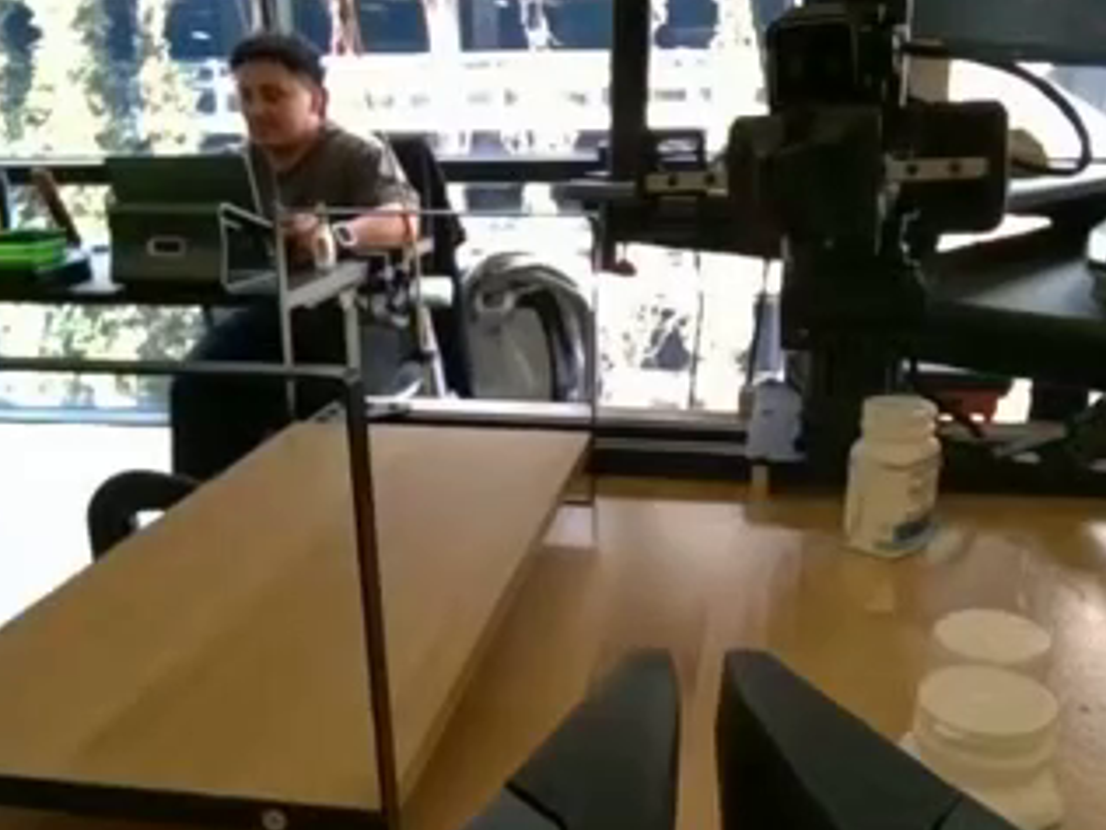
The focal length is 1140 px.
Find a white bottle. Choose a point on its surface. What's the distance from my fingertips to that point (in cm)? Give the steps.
Where the fingertips would meet: at (697, 702), depth ≈ 11.0 cm
White bottle: at (901, 453), depth ≈ 63.3 cm
Forward = object depth - fingertip depth = 63.3 - 11.0 = 52.3 cm
Right of the fingertips ≈ 16.2 cm
Down from the fingertips ≈ -4.7 cm
Straight-line distance = sqrt(forward^2 + right^2 + down^2) = sqrt(52.3^2 + 16.2^2 + (-4.7)^2) = 55.0 cm
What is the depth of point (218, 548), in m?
0.53
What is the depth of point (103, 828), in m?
0.41
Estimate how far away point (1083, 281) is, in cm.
90.8
